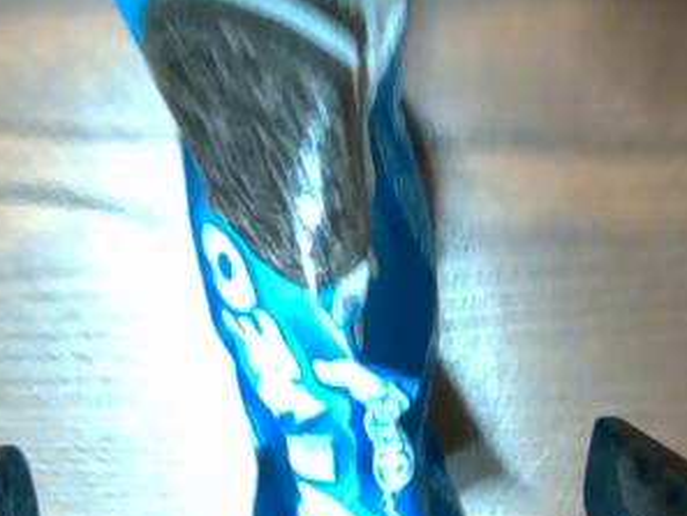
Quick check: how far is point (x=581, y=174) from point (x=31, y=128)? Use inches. 4.1
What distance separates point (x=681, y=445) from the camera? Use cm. 17.3
